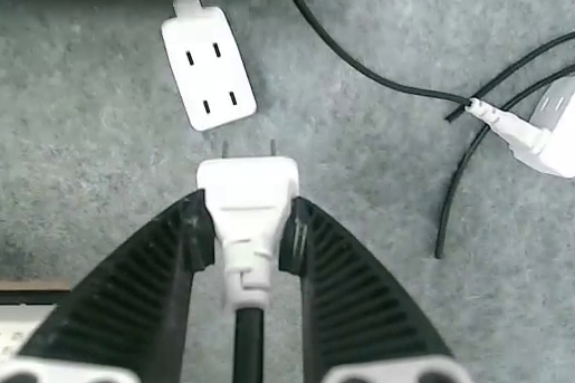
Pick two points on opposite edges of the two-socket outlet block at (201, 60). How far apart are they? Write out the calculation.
True span ≈ 3.0 cm
Endpoints: (171, 71), (238, 48)
Span in pixels = √((238 − 171)² + (71 − 48)²) = 71 px
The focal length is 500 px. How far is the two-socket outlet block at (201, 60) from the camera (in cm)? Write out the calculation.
Depth = focal length × true span ÷ span in pixels = 500 × 3.0 ÷ 71 = 21.1 cm
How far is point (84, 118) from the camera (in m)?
0.233
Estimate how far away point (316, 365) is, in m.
0.078
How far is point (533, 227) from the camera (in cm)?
28.2
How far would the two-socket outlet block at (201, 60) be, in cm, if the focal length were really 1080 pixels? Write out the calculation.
Depth = focal length × true span ÷ span in pixels = 1080 × 3.0 ÷ 71 = 45.6 cm
